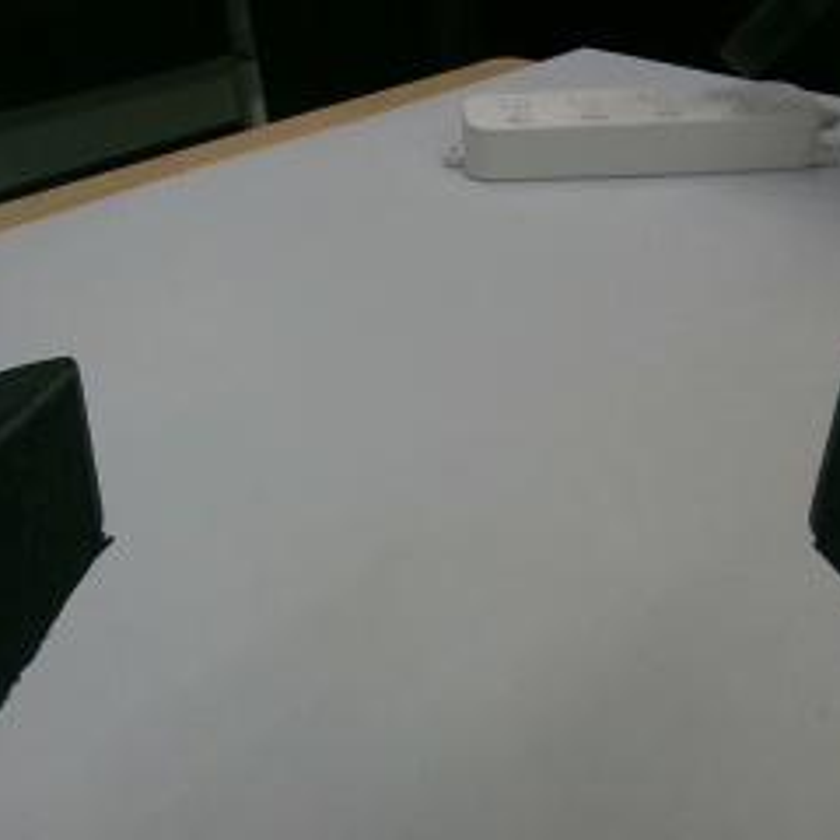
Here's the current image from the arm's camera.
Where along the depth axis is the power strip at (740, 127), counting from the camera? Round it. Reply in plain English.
Measured from the camera, the power strip at (740, 127) is 42 centimetres away.

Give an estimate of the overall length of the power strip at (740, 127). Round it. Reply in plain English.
A ruler laid along the power strip at (740, 127) would read about 20 centimetres.

